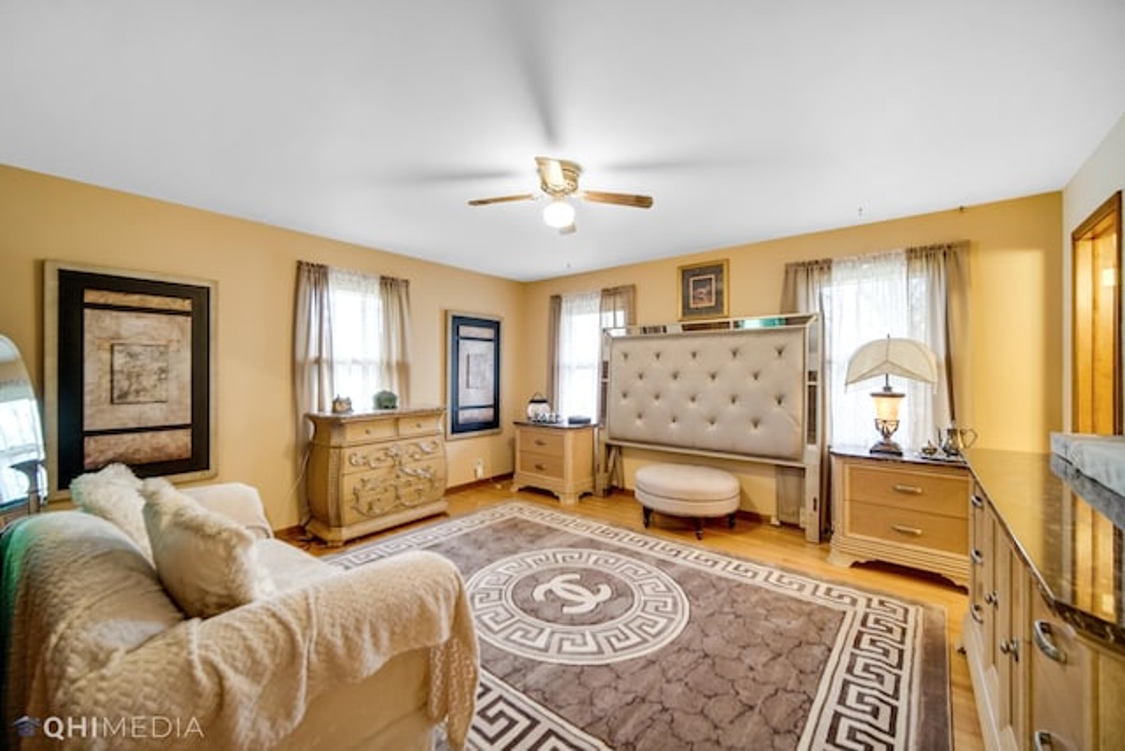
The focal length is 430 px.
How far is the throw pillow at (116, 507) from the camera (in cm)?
148.1
